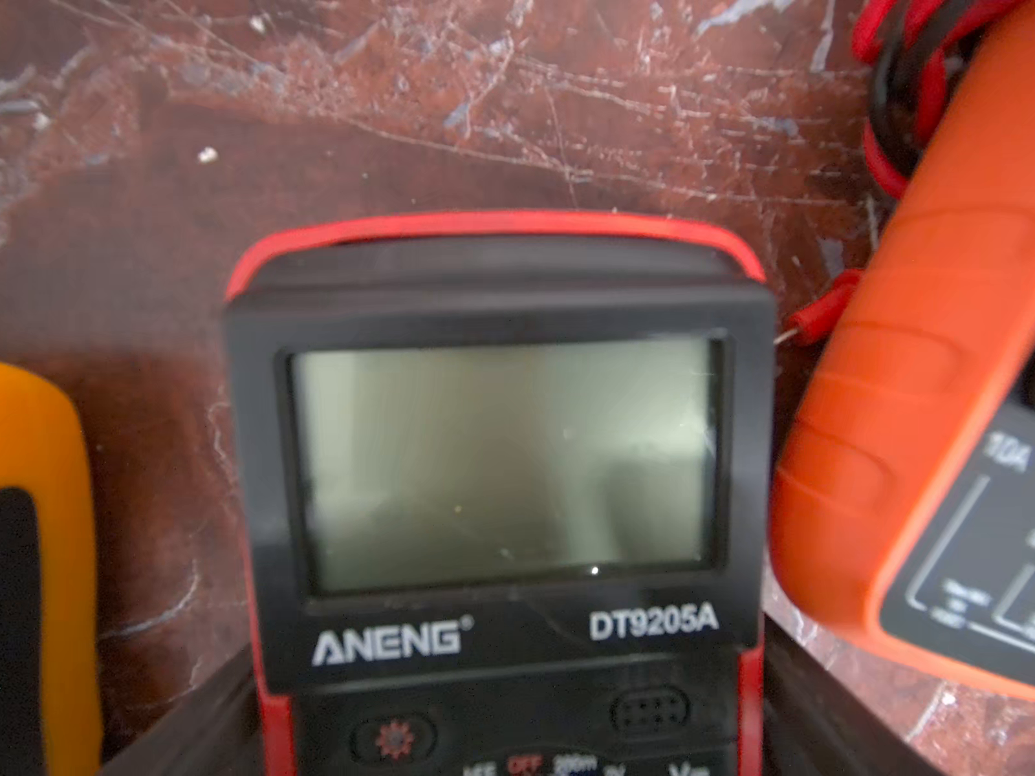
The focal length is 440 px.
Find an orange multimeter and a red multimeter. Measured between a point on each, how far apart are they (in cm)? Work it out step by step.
Orange multimeter: pixel (958, 502), depth: about 5.9 cm
Red multimeter: pixel (492, 604), depth: about 6.3 cm
Offset in the image plane: about 6.6 cm
Depth offset = 6.3 - 5.9 = 0.4 cm
Distance = sqrt(offset in the image plane^2 + depth offset^2) = sqrt(6.6^2 + 0.4^2) = 6.6 cm
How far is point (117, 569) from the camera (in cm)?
9.4
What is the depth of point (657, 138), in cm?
9.3
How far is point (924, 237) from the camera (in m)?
0.067
